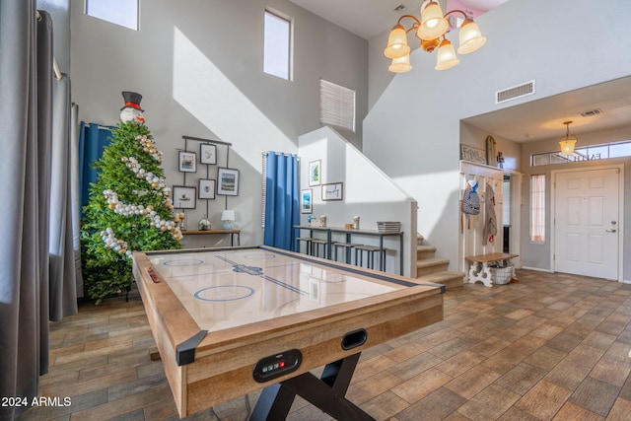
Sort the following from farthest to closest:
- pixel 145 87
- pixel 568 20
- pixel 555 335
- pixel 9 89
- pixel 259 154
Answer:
pixel 259 154, pixel 145 87, pixel 568 20, pixel 555 335, pixel 9 89

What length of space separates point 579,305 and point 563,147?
2606mm

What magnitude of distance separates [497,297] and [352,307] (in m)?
4.06

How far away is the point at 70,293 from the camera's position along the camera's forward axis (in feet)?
10.2

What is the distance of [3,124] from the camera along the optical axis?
4.65 feet

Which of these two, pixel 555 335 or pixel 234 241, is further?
pixel 234 241

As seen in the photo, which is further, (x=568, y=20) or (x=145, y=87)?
(x=145, y=87)

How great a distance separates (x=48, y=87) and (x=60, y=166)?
126cm

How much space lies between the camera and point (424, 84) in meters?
5.57

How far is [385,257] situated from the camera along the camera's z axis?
14.4 feet

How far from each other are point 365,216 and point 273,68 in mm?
3632

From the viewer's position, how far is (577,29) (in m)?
3.77

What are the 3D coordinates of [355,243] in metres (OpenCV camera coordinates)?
(0.63, 0.51, 4.80)

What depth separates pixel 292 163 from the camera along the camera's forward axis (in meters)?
6.04

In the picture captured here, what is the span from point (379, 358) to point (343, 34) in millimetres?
7062

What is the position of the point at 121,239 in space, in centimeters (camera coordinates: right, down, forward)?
(-232, 34, 364)

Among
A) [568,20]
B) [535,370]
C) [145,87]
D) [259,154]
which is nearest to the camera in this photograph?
[535,370]

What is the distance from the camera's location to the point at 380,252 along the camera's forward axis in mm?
4172

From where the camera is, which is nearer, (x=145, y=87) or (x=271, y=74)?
(x=145, y=87)

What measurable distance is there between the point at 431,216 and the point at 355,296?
4.55 meters

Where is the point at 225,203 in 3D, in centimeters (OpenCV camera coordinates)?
(-158, -12, 533)

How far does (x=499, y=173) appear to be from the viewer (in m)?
5.92

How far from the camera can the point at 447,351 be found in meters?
2.57
